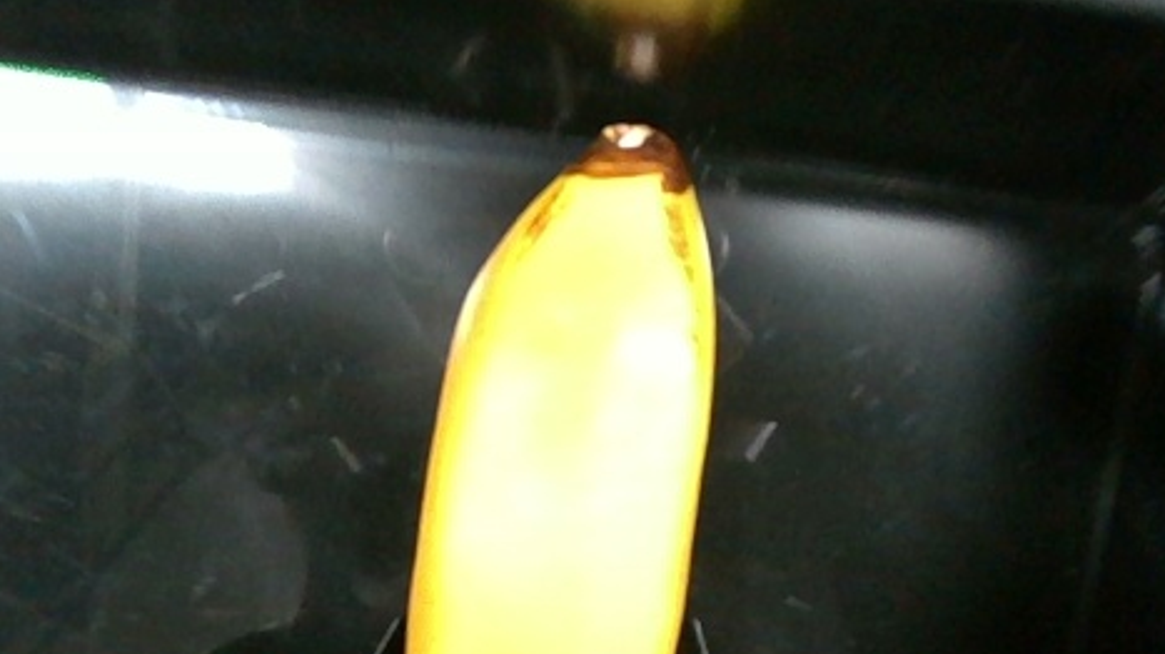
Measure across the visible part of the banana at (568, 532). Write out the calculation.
Actual span: about 3.6 cm
Opposite edges: (424, 513), (690, 549)
Span in pixels = sqrt((690 - 424)^2 + (549 - 513)^2) = 268 px
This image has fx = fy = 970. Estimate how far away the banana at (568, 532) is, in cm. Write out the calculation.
Depth = focal length * actual span / span in pixels = 970 * 3.6 / 268 = 13.0 cm
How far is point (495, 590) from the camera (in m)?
0.12
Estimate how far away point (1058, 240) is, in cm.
16.9
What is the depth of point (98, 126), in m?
0.17
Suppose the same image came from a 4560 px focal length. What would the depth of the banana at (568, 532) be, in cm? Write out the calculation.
Depth = focal length * actual span / span in pixels = 4560 * 3.6 / 268 = 61.3 cm
